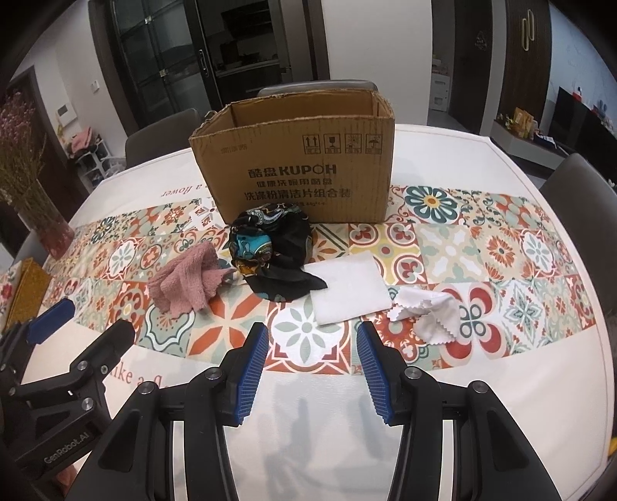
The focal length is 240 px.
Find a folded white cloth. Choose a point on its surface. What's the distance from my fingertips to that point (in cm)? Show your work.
Where the fingertips would meet: pixel (314, 331), depth ~ 12.9 cm
Folded white cloth: pixel (347, 289), depth ~ 25.3 cm
Ahead = object depth - fingertip depth = 25.3 - 12.9 = 12.4 cm
Right of the fingertips ~ 3.7 cm
Down from the fingertips ~ -1.1 cm
Distance = sqrt(ahead**2 + right**2 + down**2) = sqrt(12.4**2 + 3.7**2 + (-1.1)**2) = 13.0 cm
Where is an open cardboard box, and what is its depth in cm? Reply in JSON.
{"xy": [301, 170], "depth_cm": 25.2}
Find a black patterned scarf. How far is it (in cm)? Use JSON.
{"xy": [274, 251], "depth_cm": 27.8}
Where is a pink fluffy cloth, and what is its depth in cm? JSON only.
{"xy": [185, 279], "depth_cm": 24.3}
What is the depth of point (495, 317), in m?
0.212
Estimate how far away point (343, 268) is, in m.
0.270
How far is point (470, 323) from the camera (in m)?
0.214
